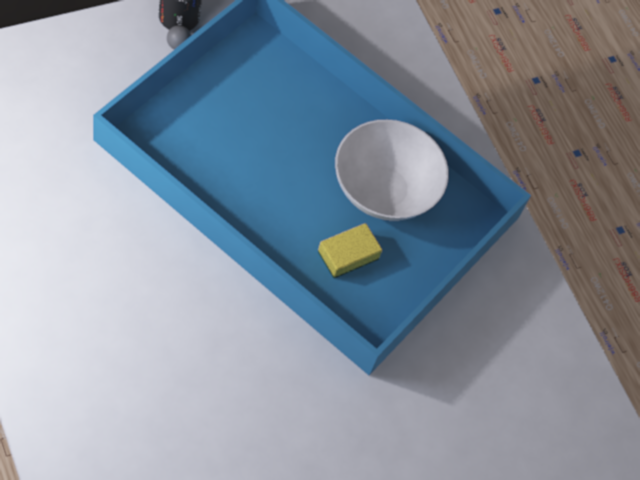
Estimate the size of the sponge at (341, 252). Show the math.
True size ≈ 9.0 cm
Edges: (323, 261), (375, 239)
Size in the image = √((375 − 323)² + (261 − 239)²) = 56 px
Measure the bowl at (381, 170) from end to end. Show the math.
True size ≈ 18.3 cm
Edges: (336, 170), (447, 170)
Size in the image = 447 − 336 = 111 px
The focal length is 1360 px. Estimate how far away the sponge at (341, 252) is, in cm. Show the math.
Distance from the camera = focal length × true size ÷ size in the image = 1360 × 9.0 ÷ 56 = 218.6 cm
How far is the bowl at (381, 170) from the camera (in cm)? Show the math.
Distance from the camera = focal length × true size ÷ size in the image = 1360 × 18.3 ÷ 111 = 224.2 cm
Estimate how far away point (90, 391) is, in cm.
203.2
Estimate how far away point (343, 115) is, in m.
2.332
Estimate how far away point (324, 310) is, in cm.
206.9
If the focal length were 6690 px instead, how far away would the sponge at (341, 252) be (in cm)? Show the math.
Distance from the camera = focal length × true size ÷ size in the image = 6690 × 9.0 ÷ 56 = 1075.2 cm
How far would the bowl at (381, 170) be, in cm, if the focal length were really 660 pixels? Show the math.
Distance from the camera = focal length × true size ÷ size in the image = 660 × 18.3 ÷ 111 = 108.8 cm
